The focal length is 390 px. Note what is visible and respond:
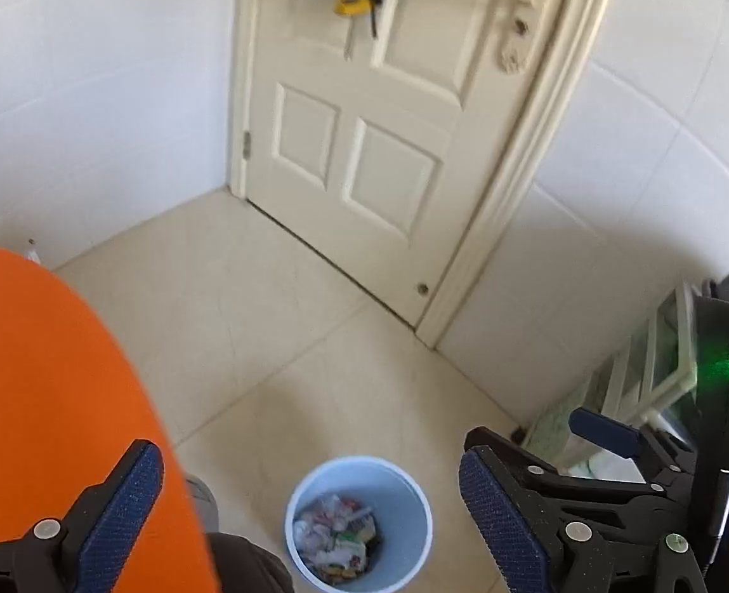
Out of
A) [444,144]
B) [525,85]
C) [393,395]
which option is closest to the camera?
[525,85]

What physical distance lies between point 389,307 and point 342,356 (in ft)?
0.788

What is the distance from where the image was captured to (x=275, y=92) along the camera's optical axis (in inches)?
44.43

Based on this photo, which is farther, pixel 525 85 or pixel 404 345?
pixel 404 345

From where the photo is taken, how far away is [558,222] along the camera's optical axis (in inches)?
32.35

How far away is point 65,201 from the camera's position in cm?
92.6

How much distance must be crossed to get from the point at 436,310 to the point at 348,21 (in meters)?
0.852

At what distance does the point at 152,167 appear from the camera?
1.148 meters

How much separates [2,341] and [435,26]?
956 mm

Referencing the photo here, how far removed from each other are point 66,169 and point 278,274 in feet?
2.531

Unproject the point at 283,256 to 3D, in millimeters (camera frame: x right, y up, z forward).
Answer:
(-278, 139, 1356)

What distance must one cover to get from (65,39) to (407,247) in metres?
1.106

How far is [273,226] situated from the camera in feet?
4.704

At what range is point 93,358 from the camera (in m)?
0.225

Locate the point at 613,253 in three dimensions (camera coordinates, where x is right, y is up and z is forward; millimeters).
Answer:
(564, 103, 764)

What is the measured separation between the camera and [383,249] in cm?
120.8

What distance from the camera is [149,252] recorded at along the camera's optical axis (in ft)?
3.868

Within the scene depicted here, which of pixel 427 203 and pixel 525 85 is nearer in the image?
pixel 525 85

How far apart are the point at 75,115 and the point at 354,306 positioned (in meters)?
1.052

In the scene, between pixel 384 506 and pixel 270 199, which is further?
pixel 270 199

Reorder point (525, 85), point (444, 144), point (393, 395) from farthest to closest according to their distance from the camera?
point (393, 395) → point (444, 144) → point (525, 85)

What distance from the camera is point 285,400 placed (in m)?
1.029

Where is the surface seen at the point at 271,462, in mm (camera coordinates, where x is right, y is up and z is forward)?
(-223, -414, 908)
